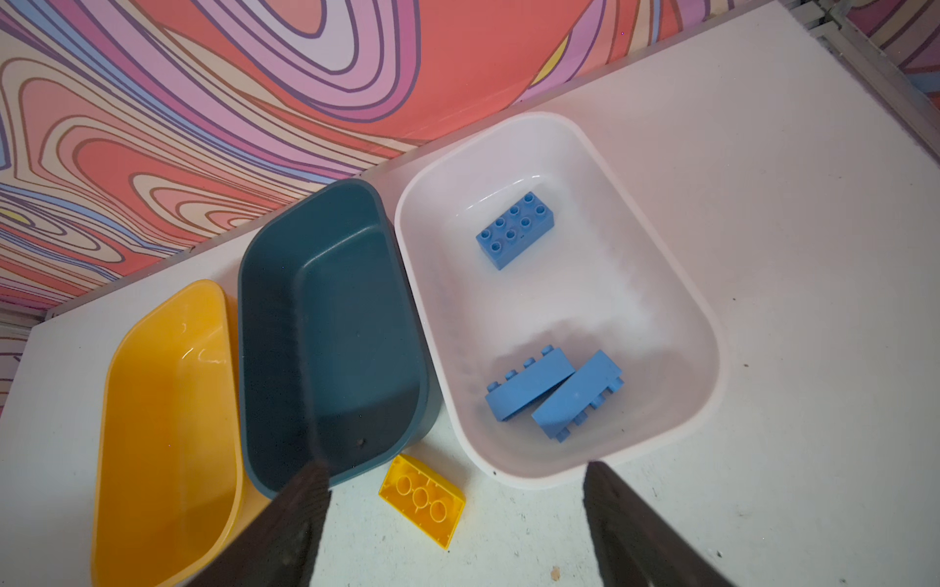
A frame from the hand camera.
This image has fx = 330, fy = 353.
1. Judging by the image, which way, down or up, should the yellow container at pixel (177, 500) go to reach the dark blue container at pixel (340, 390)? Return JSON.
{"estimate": "up"}
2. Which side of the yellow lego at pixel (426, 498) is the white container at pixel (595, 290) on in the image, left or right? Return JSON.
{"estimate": "right"}
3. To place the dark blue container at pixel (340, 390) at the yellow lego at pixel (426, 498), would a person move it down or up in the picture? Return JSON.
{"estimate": "down"}
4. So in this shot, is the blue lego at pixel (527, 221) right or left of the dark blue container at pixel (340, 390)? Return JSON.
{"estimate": "right"}
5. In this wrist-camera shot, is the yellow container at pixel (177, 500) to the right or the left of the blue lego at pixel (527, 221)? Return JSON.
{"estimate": "left"}
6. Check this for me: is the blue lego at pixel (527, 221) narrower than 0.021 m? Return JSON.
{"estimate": false}
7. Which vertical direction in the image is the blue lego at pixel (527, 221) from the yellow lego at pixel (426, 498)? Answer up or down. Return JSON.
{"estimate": "up"}
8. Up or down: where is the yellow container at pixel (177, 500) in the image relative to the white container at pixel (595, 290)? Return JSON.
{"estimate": "down"}
